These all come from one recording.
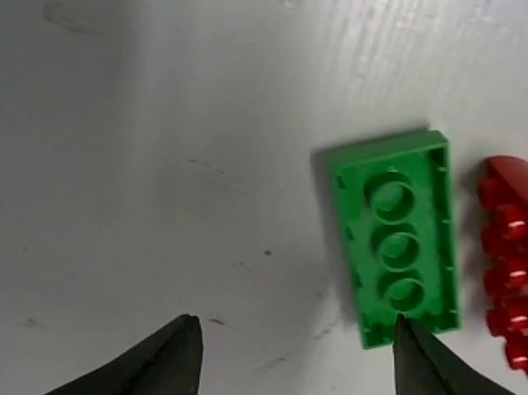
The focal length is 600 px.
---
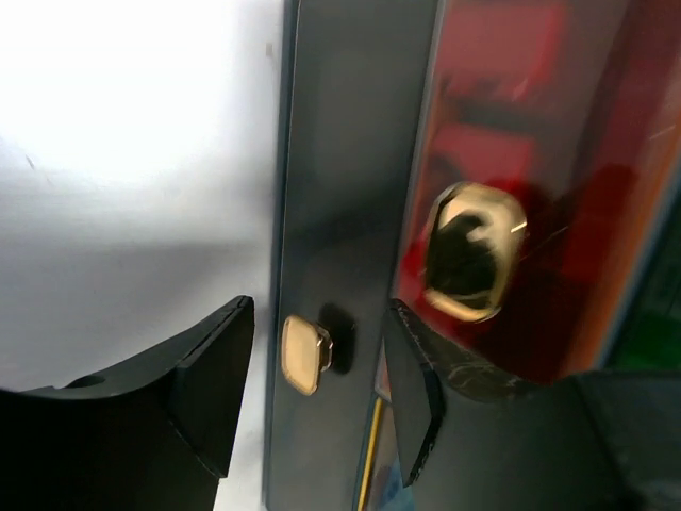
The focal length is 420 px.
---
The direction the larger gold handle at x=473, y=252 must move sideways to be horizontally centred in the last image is left.
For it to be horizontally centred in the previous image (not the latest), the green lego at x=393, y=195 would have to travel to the left.
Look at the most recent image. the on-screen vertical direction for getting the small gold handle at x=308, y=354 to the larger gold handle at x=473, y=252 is up
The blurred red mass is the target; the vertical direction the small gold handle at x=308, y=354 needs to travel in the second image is up.
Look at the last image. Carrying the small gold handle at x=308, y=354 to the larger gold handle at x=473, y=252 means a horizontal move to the right in the frame.
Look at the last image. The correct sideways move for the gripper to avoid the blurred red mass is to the left.
